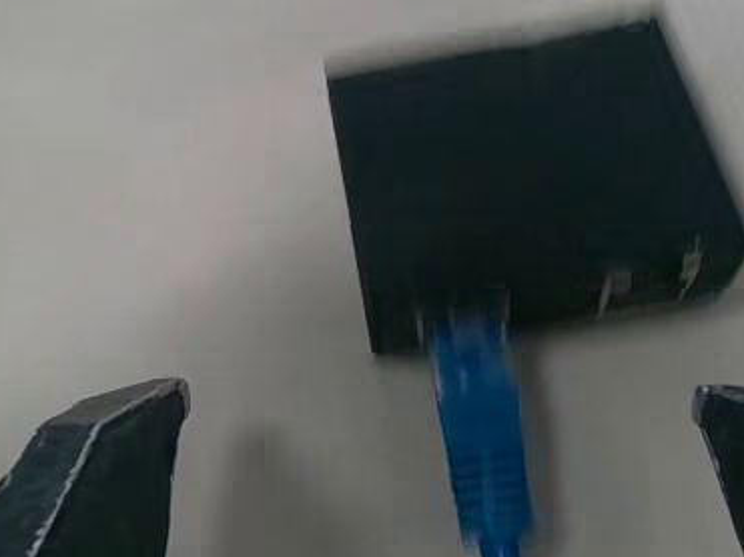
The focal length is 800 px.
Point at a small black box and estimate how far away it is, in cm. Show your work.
Position in the image: (542, 175)
Edges: (350, 217), (712, 154)
Apparent size = sqrt((712 - 350)^2 + (217 - 154)^2) = 367 px
Physical size ≈ 5.3 cm
Depth = focal length * physical size / apparent size = 800 * 5.3 / 367 = 11.6 cm
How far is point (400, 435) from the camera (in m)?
0.115
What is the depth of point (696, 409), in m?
0.104
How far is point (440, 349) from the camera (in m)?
0.109
